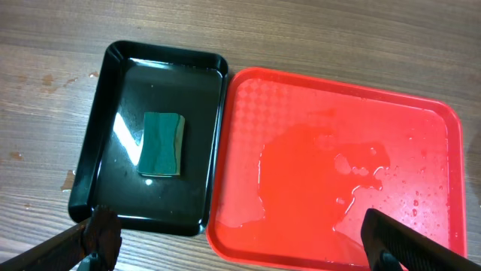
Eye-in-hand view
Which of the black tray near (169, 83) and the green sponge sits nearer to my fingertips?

green sponge

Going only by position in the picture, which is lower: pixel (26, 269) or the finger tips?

pixel (26, 269)

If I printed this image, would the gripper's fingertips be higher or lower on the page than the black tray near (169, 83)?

lower

